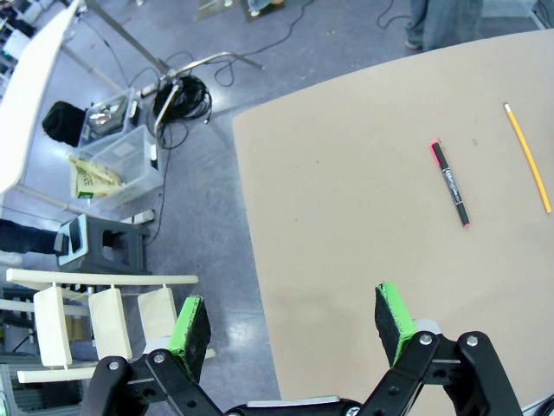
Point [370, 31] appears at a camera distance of 155 centimetres.
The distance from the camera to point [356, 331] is 40 centimetres.
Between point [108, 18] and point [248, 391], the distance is 187 centimetres.
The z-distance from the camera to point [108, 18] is 117 centimetres.
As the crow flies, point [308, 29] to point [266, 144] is 156 centimetres.
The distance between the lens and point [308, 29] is 170 centimetres.
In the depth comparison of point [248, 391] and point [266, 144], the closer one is point [266, 144].
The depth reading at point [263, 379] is 123 centimetres.
